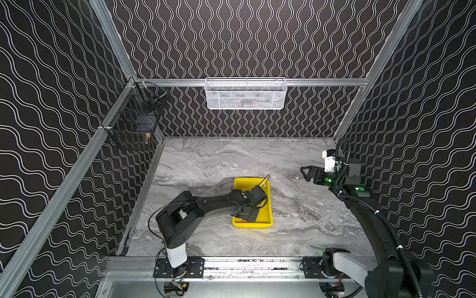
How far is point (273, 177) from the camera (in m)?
1.04
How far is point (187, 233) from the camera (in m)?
0.47
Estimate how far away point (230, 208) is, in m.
0.58
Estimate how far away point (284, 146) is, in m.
1.20
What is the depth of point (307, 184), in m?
1.01
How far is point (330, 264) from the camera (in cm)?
67.0
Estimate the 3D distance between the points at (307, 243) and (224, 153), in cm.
65.3
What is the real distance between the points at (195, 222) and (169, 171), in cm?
68.0
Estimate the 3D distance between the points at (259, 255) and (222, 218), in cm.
23.2
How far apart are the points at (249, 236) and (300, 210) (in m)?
0.29
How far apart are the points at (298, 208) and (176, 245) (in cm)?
63.9
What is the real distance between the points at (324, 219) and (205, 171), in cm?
66.9
